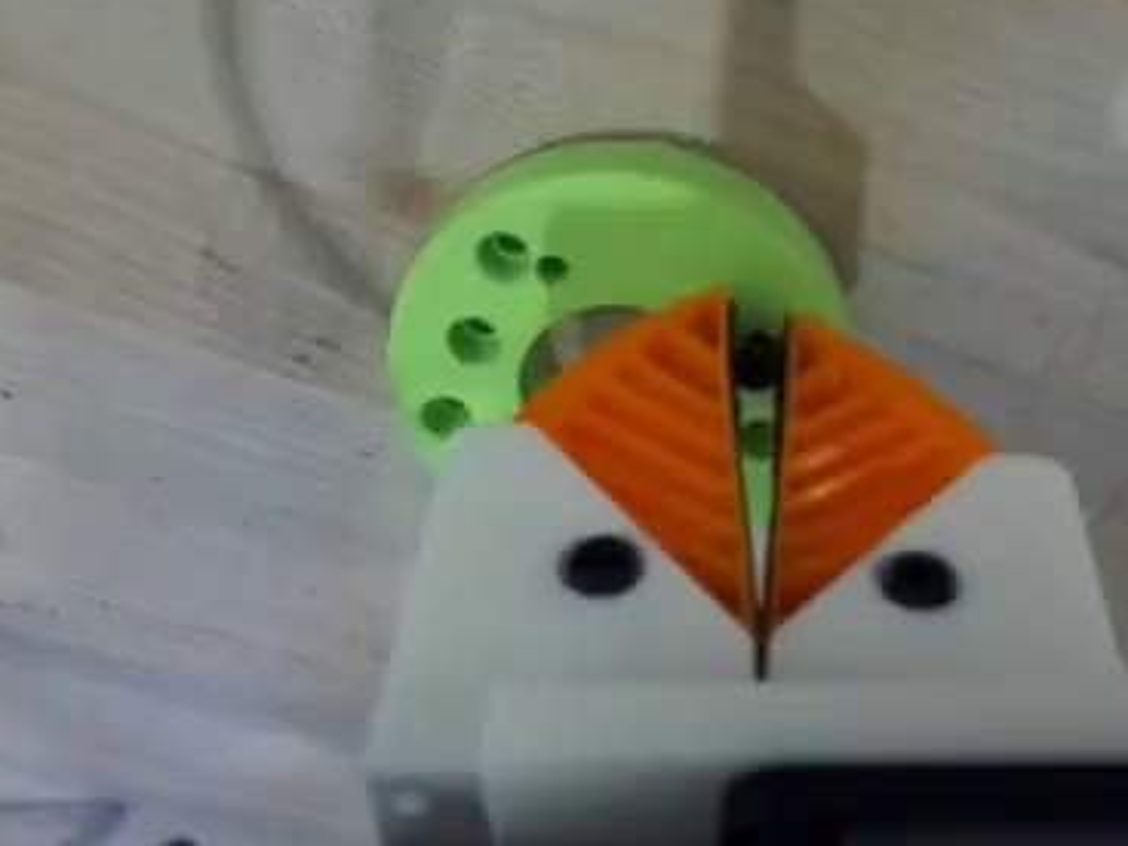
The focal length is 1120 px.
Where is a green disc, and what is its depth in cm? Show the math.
Pixel: (603, 293)
Edges: (391, 330), (787, 207)
Apparent size = sqrt((787 - 391)^2 + (330 - 207)^2) = 415 px
True size ≈ 7.6 cm
Depth = focal length * true size / apparent size = 1120 * 7.6 / 415 = 20.5 cm
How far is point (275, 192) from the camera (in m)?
0.22
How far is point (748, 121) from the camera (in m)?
0.21
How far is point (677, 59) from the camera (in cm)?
20.2
